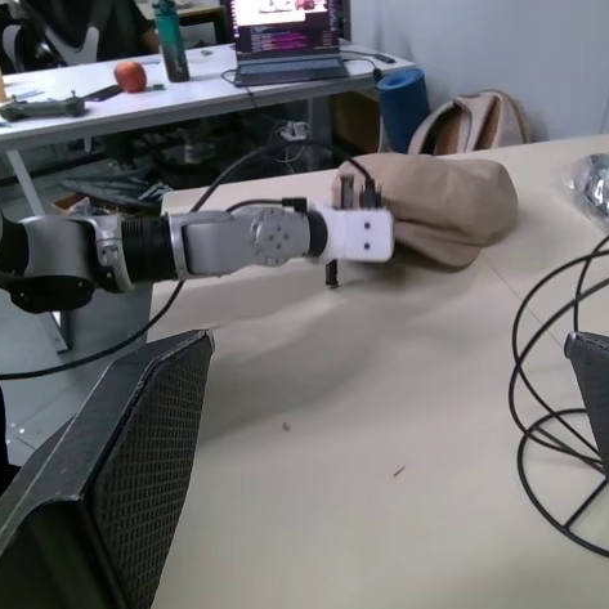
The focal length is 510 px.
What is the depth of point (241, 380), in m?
0.448
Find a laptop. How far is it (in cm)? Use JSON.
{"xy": [286, 39], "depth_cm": 128.1}
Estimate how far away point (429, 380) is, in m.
0.440
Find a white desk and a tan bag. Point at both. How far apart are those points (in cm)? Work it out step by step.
White desk: at (144, 97), depth ≈ 120.7 cm
Tan bag: at (471, 122), depth ≈ 111.8 cm
Gap in the image plane ≈ 76.1 cm
Depth gap = 120.7 − 111.8 = 8.9 cm
Total distance = √(gap in the image plane² + depth gap²) = √(76.1² + 8.9²) = 76.6 cm
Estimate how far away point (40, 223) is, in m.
0.386
